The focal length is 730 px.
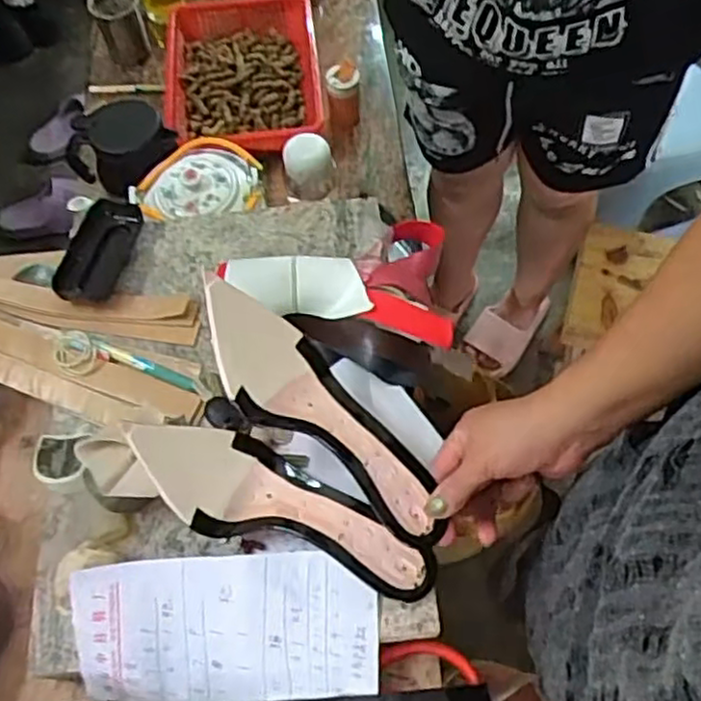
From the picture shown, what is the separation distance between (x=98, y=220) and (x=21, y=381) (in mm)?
171

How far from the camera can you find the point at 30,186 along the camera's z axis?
5.388 feet

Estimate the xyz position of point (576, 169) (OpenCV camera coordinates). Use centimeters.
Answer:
(30.2, -24.2, 97.6)

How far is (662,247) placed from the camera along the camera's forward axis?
3.420 ft

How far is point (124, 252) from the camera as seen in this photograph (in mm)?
682

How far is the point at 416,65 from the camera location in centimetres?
91.4

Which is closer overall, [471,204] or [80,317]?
[80,317]

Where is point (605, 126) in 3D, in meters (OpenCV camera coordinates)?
(0.309, -0.272, 0.886)

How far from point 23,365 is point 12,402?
0.063m

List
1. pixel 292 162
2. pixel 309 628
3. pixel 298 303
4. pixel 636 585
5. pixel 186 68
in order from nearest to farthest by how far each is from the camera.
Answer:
pixel 636 585 < pixel 309 628 < pixel 298 303 < pixel 292 162 < pixel 186 68

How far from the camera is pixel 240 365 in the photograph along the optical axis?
0.521 m

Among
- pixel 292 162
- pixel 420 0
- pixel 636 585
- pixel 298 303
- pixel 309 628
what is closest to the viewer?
pixel 636 585

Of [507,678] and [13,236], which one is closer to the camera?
[507,678]

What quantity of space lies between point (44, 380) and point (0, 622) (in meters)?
0.196

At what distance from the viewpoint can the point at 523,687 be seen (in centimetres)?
106.6

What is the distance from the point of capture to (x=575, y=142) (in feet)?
3.020

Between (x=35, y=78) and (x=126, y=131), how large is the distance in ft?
3.871

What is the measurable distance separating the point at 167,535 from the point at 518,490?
10.62 inches

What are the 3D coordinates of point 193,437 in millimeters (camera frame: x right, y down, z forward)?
(-113, 63, 523)

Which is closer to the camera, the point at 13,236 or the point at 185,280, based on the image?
the point at 185,280

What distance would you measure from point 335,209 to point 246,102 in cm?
47.5

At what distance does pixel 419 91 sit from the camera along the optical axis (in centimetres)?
94.4

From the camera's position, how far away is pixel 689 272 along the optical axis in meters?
0.404
